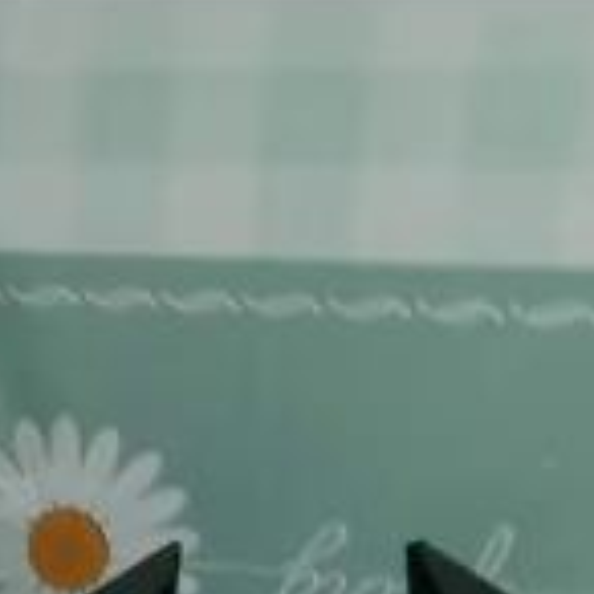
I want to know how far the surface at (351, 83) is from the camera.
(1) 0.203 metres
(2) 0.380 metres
2
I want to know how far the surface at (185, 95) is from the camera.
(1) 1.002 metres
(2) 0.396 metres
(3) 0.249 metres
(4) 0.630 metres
2
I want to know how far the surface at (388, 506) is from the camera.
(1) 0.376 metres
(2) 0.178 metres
1
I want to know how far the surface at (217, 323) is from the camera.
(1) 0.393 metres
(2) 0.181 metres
1
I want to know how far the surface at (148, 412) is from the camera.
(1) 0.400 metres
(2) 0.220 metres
1
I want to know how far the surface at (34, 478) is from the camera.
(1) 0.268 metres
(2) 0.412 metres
2
